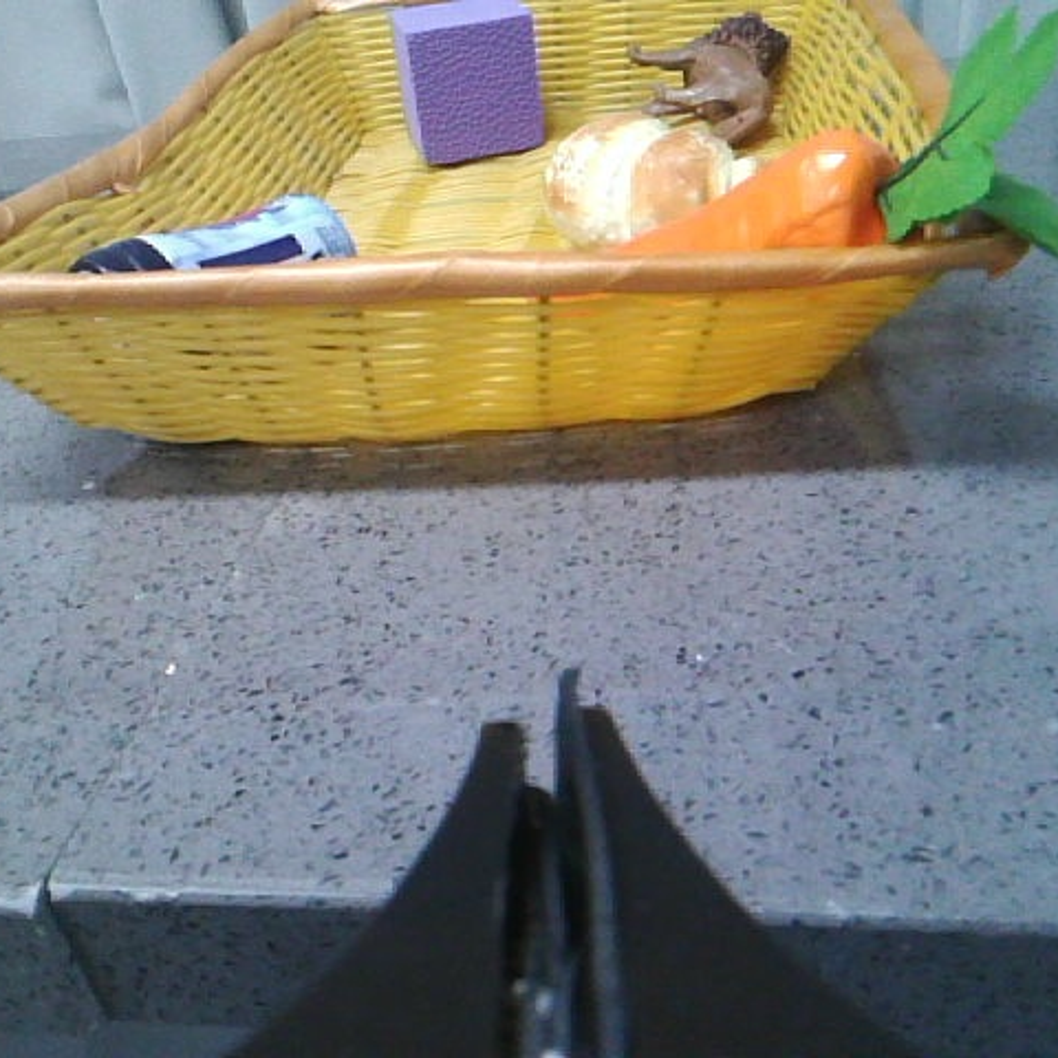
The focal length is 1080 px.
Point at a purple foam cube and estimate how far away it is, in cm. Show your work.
Location: (470, 76)
Opposite edges: (401, 89), (536, 69)
Apparent span = √((536 − 401)² + (89 − 69)²) = 136 px
Actual span ≈ 6.4 cm
Depth = focal length × actual span / apparent span = 1080 × 6.4 / 136 = 50.8 cm
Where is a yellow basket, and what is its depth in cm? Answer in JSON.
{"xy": [455, 329], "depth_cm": 26.7}
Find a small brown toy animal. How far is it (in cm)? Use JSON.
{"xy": [728, 65], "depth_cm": 50.4}
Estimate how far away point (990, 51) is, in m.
0.232
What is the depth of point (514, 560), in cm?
26.5
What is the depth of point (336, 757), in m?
0.214
